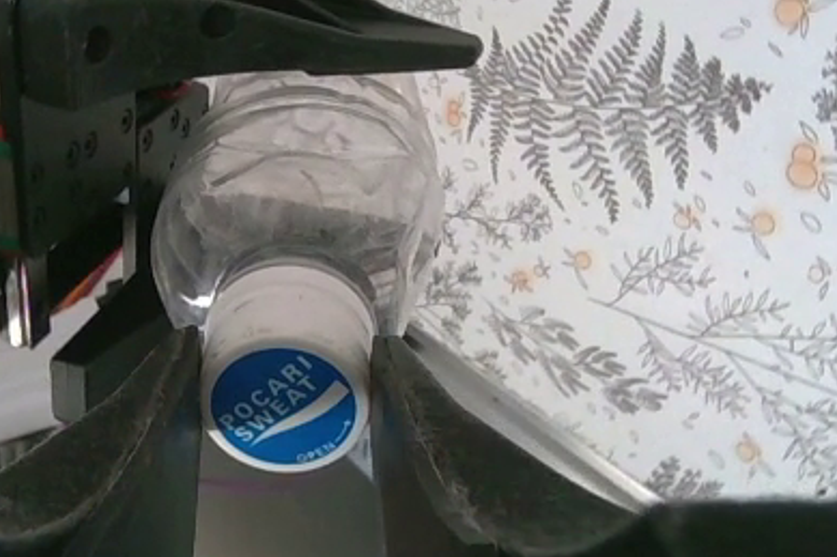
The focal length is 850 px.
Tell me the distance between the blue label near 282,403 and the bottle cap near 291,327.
1.3 cm

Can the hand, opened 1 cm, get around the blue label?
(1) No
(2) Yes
(1) No

